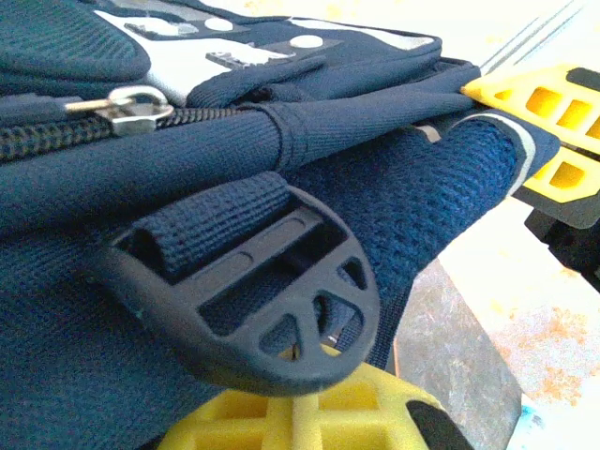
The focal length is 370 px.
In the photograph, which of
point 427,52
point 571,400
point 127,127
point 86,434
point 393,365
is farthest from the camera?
point 571,400

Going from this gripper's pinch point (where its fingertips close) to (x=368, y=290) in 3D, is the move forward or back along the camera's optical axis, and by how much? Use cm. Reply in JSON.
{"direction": "back", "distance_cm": 3.2}

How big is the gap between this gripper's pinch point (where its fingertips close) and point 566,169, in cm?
13.6

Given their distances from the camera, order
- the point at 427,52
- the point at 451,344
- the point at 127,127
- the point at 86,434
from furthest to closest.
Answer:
1. the point at 451,344
2. the point at 427,52
3. the point at 127,127
4. the point at 86,434

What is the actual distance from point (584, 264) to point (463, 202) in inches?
5.38

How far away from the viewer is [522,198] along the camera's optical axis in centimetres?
15.5

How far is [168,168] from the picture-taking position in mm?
70

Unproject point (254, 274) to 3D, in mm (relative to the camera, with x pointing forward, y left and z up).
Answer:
(61, 7, -8)

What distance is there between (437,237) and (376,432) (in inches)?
1.72

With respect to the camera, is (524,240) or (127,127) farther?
(524,240)

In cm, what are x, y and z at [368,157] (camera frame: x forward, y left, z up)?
(11.1, -2.2, 2.0)

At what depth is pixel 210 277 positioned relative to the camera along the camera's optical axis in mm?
56

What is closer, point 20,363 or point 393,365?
point 20,363

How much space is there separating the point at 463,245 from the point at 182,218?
27.47 inches

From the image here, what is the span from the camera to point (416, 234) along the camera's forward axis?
0.083 m

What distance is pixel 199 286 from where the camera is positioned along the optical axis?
0.054 meters

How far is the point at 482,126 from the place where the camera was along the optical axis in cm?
10.4

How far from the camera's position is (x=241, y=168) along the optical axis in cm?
7.9

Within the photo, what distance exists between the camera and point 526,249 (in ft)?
1.987

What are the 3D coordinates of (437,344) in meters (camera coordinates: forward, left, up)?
(0.440, -0.170, -0.142)

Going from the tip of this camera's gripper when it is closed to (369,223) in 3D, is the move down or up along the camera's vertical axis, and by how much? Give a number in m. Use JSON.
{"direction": "up", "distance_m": 0.035}

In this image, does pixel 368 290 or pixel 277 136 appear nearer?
pixel 368 290

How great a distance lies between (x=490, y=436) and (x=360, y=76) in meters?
0.420

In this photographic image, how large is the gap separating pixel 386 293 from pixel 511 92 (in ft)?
0.393

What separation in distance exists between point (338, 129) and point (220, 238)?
0.052 metres

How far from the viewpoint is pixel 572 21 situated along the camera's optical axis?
1.909ft

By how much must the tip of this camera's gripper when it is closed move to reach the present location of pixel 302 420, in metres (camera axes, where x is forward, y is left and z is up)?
(-0.035, 0.000, 0.003)
